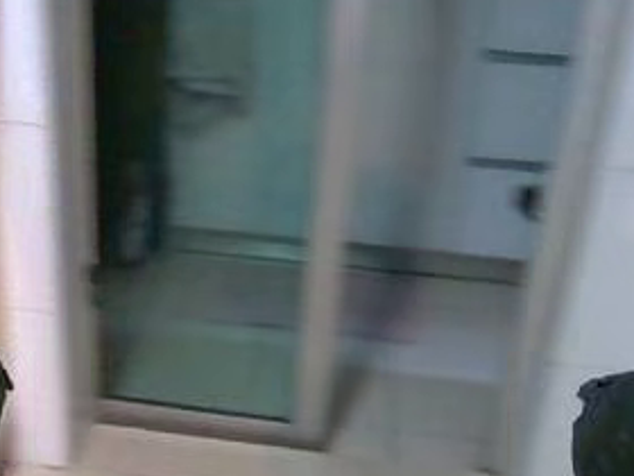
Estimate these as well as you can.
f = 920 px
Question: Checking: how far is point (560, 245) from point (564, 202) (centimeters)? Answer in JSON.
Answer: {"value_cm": 5.2}

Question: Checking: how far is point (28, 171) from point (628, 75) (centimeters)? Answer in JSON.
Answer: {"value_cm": 70.8}

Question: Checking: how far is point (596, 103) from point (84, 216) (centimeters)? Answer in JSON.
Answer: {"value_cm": 66.2}

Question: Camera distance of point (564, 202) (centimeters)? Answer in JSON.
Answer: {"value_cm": 113.3}

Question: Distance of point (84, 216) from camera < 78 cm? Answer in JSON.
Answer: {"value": false}

